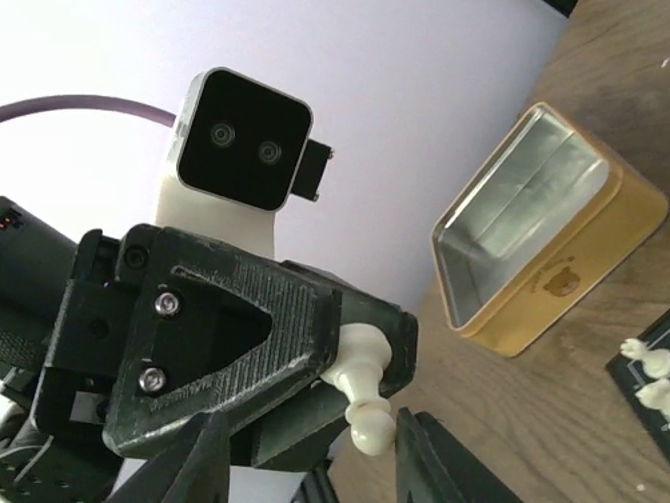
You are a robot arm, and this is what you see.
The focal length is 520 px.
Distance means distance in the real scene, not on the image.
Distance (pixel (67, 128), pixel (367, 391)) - 24.8 inches
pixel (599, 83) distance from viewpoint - 21.5 inches
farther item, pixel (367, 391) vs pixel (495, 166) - pixel (495, 166)
